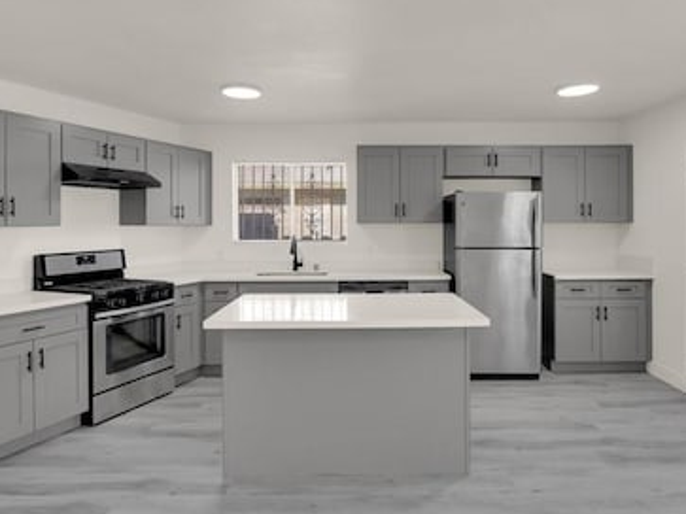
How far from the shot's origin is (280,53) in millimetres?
3114

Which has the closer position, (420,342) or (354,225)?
(420,342)

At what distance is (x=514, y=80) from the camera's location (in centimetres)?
368

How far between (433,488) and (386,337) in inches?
32.4

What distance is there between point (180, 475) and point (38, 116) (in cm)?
291

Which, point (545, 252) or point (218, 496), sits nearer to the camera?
point (218, 496)

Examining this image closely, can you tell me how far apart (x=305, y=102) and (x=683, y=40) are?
2780 millimetres

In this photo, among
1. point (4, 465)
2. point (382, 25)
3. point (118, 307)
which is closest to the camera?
point (382, 25)

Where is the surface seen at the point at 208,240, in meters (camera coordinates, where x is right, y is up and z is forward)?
(-1.44, 0.19, 5.68)

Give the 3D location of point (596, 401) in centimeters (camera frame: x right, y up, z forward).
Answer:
(201, -113, 411)

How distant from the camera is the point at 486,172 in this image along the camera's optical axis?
5.16 m

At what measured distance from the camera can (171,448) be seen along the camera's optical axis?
3.39 metres

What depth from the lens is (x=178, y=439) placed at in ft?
11.6

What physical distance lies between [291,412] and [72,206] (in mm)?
2783

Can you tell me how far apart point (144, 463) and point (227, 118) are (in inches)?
128

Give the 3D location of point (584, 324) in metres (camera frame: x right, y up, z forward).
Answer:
(2.28, -0.62, 4.84)

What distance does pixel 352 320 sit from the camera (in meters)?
2.76

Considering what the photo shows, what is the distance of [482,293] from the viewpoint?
480cm

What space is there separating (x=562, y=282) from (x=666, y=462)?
79.6 inches

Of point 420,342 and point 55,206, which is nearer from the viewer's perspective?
point 420,342

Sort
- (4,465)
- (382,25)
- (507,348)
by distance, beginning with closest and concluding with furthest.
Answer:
(382,25), (4,465), (507,348)

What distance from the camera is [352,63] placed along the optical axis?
3.30 metres

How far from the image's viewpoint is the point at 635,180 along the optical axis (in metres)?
5.02
